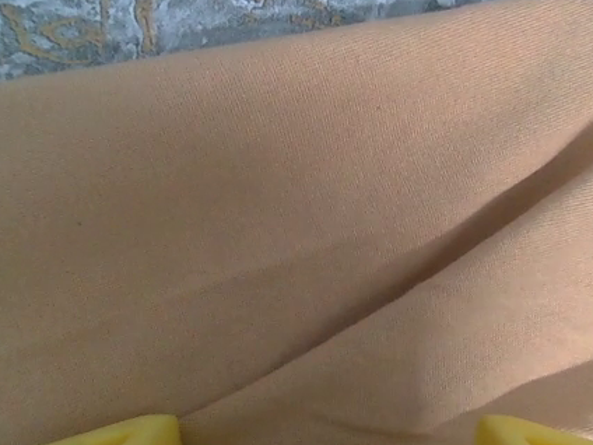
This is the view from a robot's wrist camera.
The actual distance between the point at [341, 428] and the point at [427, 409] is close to 1.7 centimetres.
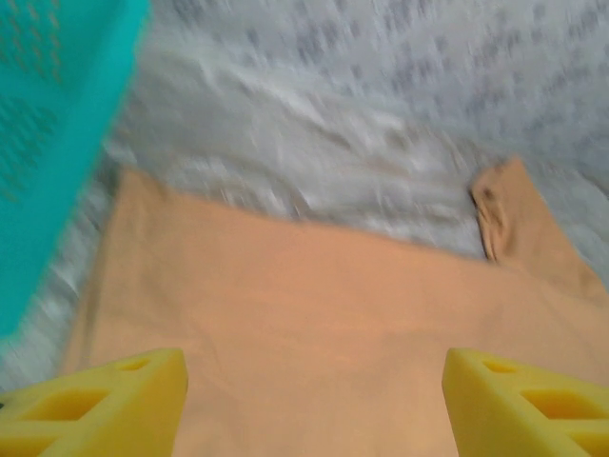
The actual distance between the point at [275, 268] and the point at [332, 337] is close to 7.1 centimetres.
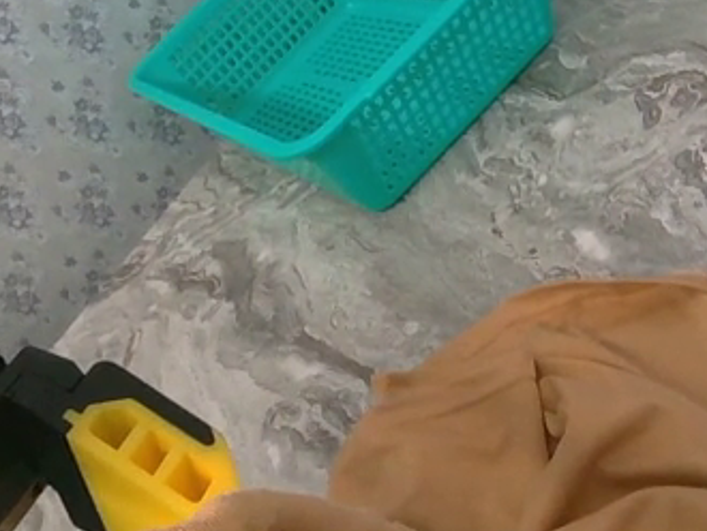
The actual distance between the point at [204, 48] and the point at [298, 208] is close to 22.7 centimetres.
